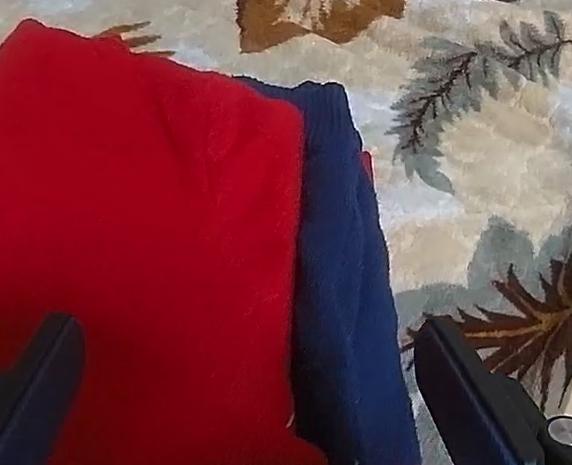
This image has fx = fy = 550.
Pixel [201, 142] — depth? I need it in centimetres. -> 23 cm.
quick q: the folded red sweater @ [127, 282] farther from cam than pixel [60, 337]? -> Yes.
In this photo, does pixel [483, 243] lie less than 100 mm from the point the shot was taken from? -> No.
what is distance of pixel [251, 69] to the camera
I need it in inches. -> 13 in.
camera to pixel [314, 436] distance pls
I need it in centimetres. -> 16 cm.
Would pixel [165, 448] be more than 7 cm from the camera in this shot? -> Yes.
